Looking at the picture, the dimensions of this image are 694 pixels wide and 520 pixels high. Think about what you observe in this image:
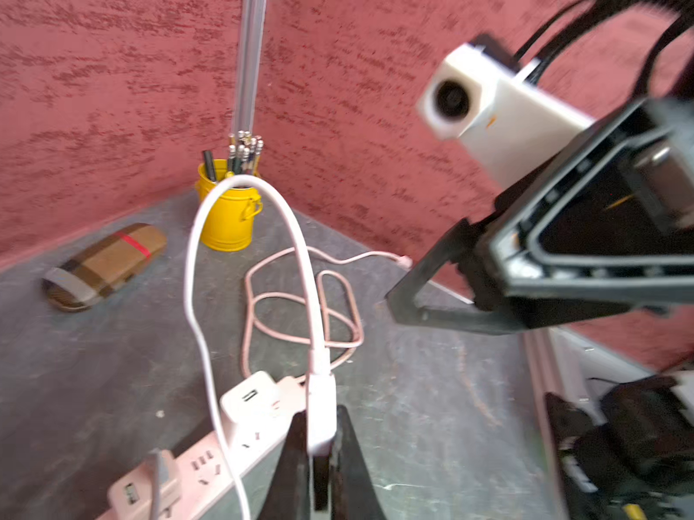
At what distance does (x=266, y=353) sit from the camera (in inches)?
14.84

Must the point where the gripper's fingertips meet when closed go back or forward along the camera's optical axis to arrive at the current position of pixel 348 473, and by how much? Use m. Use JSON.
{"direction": "back", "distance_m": 0.027}

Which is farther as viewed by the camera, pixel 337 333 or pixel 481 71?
pixel 337 333

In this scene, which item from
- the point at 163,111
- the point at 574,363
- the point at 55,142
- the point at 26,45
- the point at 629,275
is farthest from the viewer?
the point at 574,363

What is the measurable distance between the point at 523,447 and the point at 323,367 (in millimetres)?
455

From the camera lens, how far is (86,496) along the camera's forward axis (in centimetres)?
22.2

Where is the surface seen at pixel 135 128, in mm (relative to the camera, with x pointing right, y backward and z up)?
(-345, -441, 200)

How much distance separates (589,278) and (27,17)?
0.512m

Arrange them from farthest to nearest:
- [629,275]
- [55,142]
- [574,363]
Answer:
[574,363]
[55,142]
[629,275]

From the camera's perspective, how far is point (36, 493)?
0.212m

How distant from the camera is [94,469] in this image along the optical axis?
0.771 ft

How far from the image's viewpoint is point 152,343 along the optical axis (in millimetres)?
330

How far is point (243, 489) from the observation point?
266 mm

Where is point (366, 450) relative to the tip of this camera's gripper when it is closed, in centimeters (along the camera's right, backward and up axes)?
(3.0, -23.8, -15.0)

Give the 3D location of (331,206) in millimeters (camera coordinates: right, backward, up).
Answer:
(-42, -719, 125)

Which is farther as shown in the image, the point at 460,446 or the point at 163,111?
the point at 163,111

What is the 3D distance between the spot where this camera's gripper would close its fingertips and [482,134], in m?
0.157

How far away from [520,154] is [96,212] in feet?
1.870

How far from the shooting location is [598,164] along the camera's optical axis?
103 millimetres

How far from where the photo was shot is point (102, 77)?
36.5 cm

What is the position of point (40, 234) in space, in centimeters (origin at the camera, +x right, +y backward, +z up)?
(-43.8, -37.3, 3.4)

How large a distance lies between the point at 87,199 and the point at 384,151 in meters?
0.536

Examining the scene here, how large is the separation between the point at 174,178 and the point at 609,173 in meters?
0.648

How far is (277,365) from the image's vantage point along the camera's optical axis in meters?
0.371

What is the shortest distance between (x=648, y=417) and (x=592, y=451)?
8.0 cm

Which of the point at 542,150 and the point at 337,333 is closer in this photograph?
the point at 542,150

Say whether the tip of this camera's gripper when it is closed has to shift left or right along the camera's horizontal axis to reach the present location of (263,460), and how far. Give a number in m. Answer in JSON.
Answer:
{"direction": "left", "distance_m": 0.076}
